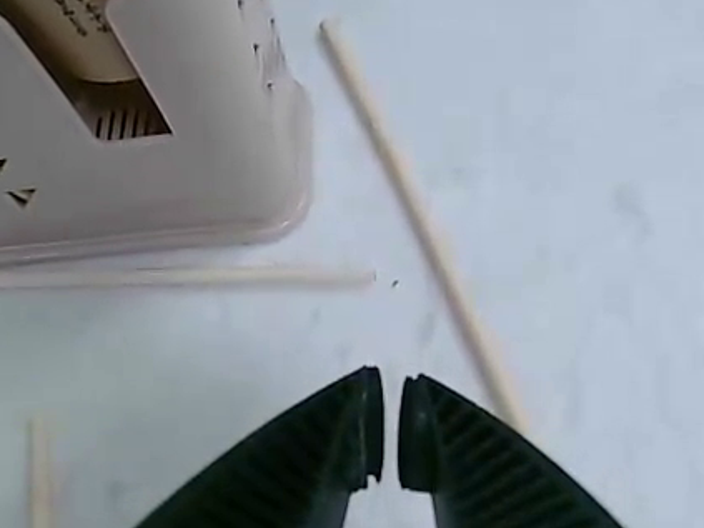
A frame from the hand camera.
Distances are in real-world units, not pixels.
Q1. Give an estimate of the distance between the point at (x=268, y=89) and the point at (x=540, y=15).
A1. Somewhere around 123 mm.

Q2. What is the true 3D distance from the point at (x=598, y=342) to the point at (x=498, y=249)?
A2. About 45 mm.

Q3. what is distance of the point at (x=268, y=89) to the camera
A3. 226 mm or so.

Q4. Work out how much farther the point at (x=498, y=249) lies from the camera than the point at (x=436, y=412) does.
A4. My estimate is 118 mm.

Q5. Compared with the point at (x=540, y=15), is the point at (x=634, y=272) farther from the camera? (yes/no)
A5. no

Q6. What's the depth of the point at (x=598, y=342) in this frame?
A6. Depth: 223 mm.

